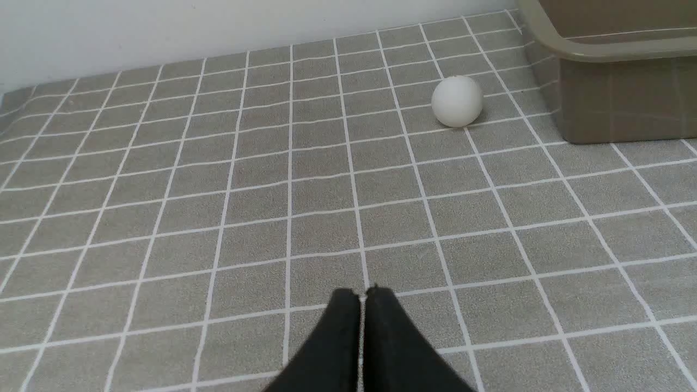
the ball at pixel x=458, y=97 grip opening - 40 millimetres
